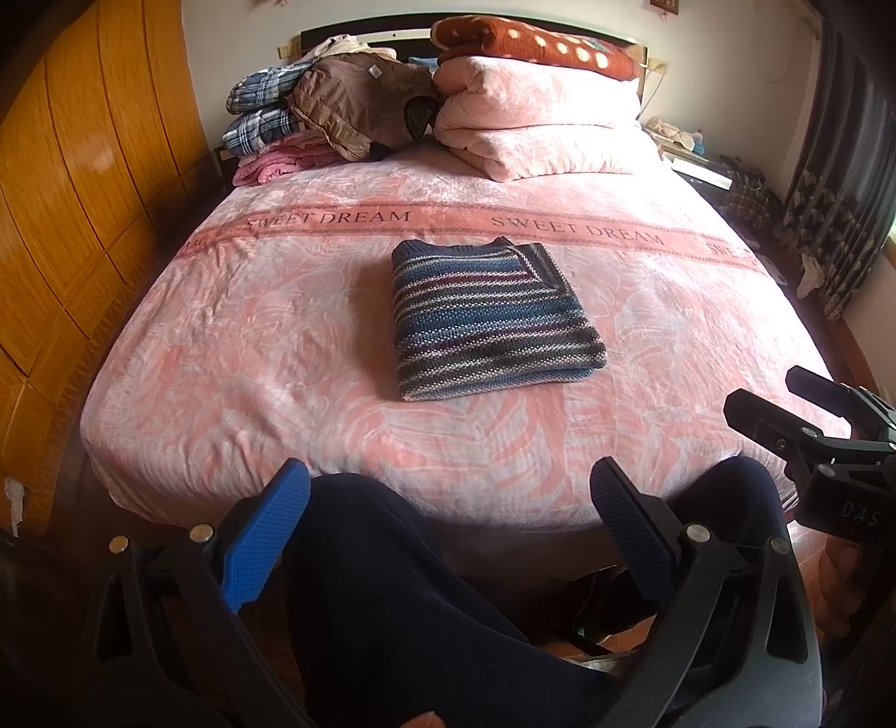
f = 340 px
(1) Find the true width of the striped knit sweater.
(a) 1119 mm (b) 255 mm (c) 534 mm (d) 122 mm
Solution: b
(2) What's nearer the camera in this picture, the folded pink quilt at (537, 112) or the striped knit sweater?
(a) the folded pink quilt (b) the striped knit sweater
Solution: b
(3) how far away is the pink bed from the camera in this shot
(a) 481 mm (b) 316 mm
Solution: a
